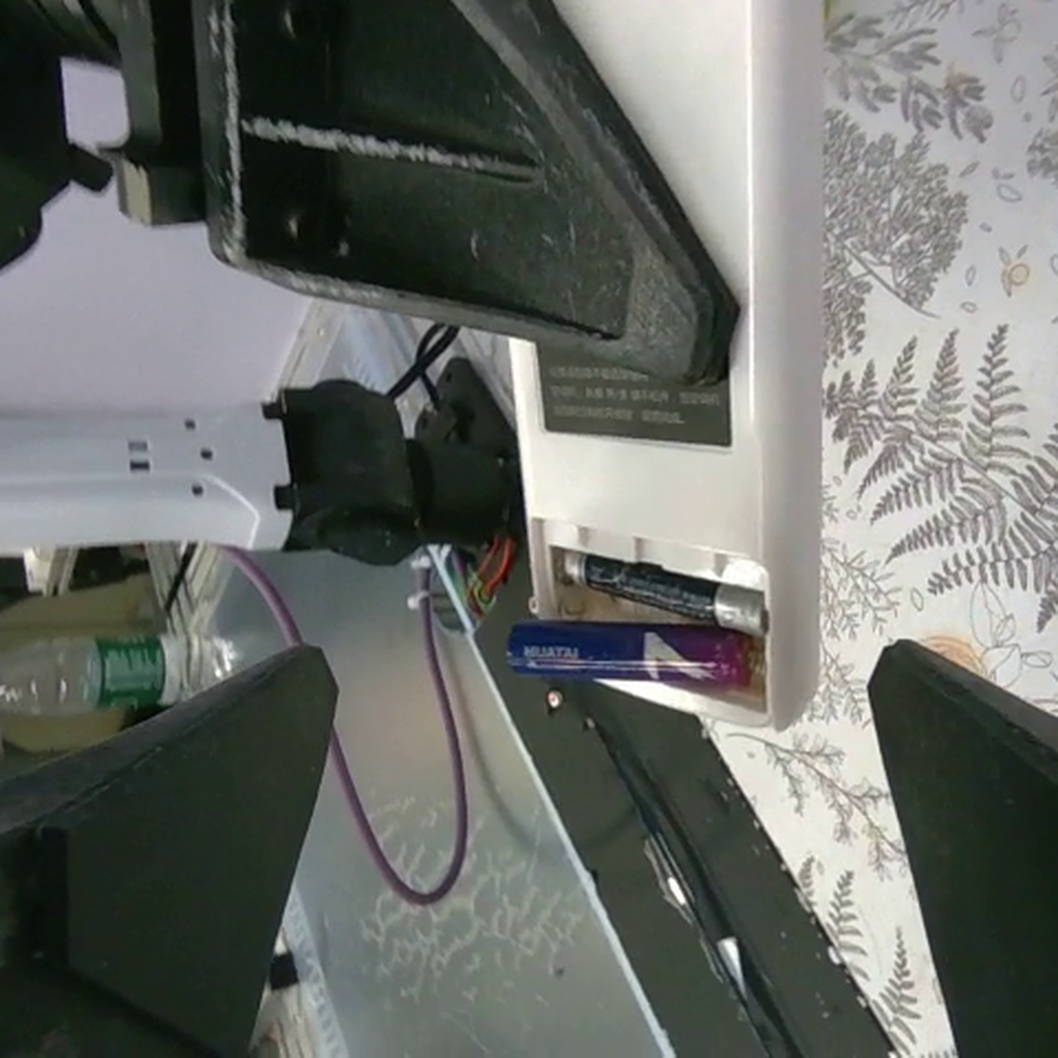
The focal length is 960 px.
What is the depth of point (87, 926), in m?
0.079
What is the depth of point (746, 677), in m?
0.158
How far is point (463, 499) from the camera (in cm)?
54.4
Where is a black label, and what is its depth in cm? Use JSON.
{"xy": [600, 402], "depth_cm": 15.1}
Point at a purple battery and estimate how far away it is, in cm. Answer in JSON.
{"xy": [554, 649], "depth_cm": 16.7}
